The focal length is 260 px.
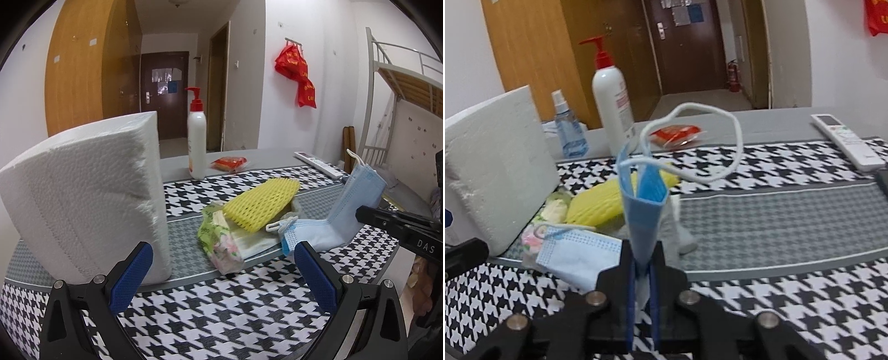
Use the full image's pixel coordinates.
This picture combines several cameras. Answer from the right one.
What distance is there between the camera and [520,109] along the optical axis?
28.5 centimetres

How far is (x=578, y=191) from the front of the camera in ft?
1.15

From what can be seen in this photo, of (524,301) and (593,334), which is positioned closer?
(593,334)

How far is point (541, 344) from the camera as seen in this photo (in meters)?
0.06

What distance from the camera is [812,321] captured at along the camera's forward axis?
14.3 cm

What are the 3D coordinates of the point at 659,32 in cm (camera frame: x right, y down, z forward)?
(-5.6, -215.6, 332.7)

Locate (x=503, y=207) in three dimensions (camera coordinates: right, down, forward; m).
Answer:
(-0.189, 0.032, 0.255)

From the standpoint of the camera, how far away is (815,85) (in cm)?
110.3

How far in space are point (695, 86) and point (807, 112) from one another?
137.39 inches

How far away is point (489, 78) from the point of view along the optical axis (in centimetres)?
125.7

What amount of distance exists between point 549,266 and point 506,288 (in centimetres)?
10.8

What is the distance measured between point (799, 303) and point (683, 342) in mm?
142

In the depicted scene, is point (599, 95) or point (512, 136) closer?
point (512, 136)

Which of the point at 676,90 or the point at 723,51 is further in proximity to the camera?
the point at 676,90

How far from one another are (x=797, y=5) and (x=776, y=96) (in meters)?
0.89

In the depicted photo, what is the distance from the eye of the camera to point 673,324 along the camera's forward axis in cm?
7.0

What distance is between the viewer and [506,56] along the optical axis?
1280mm
